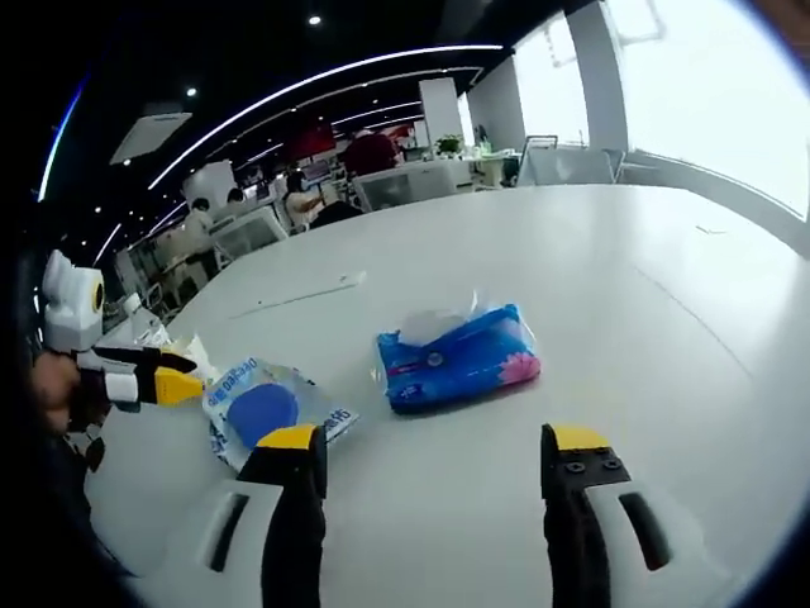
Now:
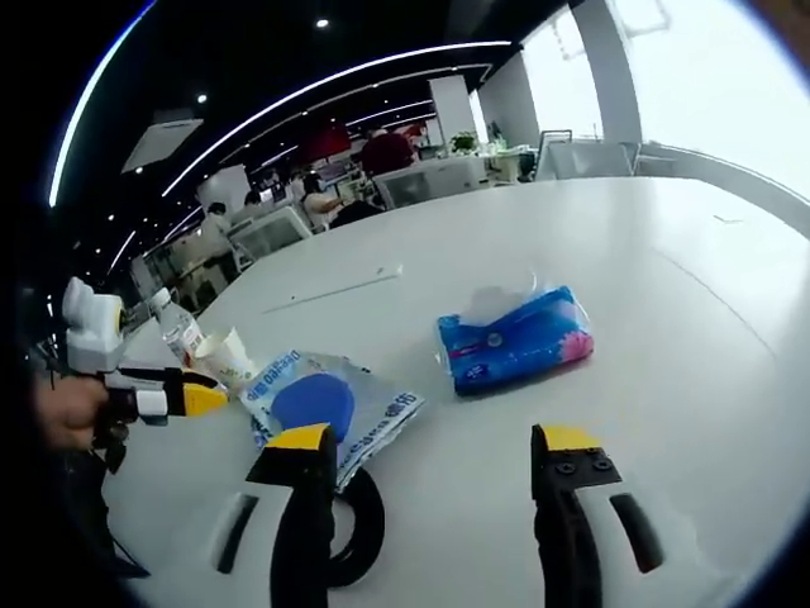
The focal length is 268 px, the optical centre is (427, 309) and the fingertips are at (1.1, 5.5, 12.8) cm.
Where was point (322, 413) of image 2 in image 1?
[267, 423]
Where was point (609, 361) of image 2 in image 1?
[560, 383]
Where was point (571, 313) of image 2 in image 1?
[517, 332]
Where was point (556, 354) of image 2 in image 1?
[496, 376]
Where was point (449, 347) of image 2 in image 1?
[388, 365]
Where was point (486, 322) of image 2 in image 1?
[424, 342]
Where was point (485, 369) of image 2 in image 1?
[419, 389]
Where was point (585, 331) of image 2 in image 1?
[531, 352]
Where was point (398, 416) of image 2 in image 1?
[330, 431]
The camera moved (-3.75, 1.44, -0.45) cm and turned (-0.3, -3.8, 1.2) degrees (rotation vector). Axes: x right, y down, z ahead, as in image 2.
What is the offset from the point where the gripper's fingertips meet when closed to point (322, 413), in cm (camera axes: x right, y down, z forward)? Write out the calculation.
Match in image 1: (267, 423)
Lens distortion: too large to triangulate
Depth ~ 21.2 cm
Right of the camera ~ -9.4 cm
Down from the camera ~ 9.3 cm
Offset = (right, down, depth) - fingertips = (-9.4, 9.3, 21.2) - (1.1, 5.5, 12.8) = (-10.5, 3.8, 8.4) cm
Between the fingers? no
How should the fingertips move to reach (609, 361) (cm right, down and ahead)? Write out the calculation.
Match in image 1: (560, 383)
Lens distortion: too large to triangulate
Depth ~ 20.6 cm
Right of the camera ~ 17.1 cm
Down from the camera ~ 4.9 cm
Offset = (right, down, depth) - fingertips = (17.1, 4.9, 20.6) - (1.1, 5.5, 12.8) = (16.0, -0.6, 7.8) cm
Between the fingers? no
